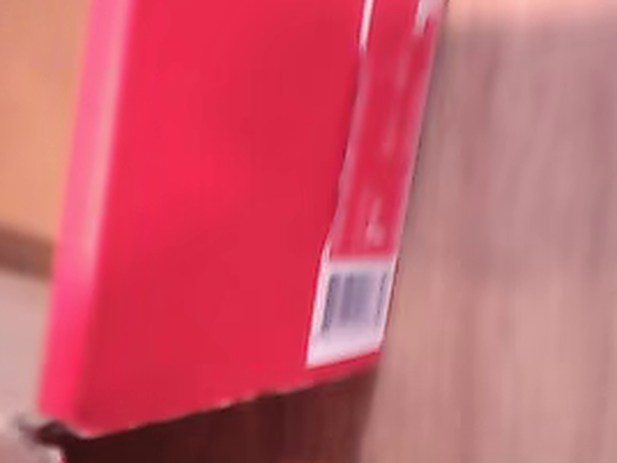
Input: In three-dimensional space, how far apart are the spot at x=88, y=130 and the spot at x=567, y=54, in inches?
Output: 4.4
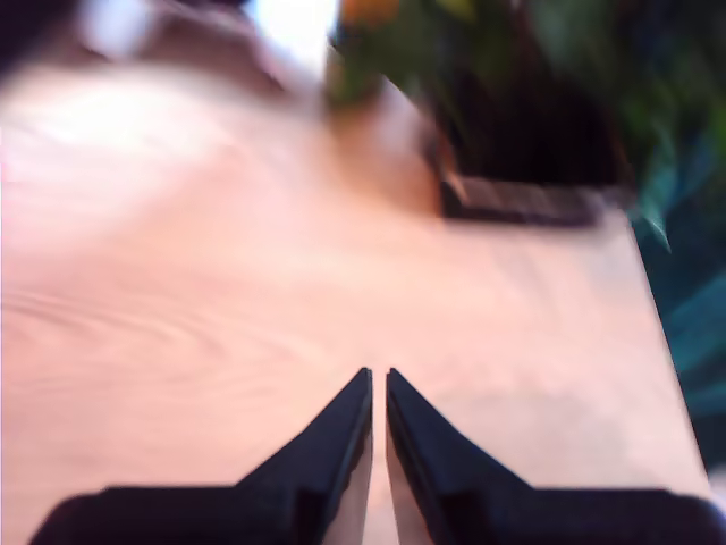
Input: In three-dimensional space, how far apart are the spot at x=495, y=72 and the spot at x=439, y=260, in inches?
Output: 4.9
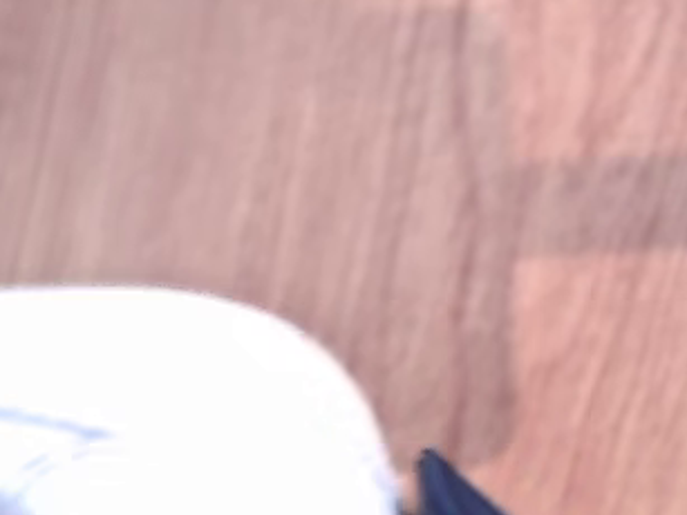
Input: In three-dimensional space, how far apart are the spot at x=547, y=30 and the spot at x=249, y=184, in inches?
Output: 2.1
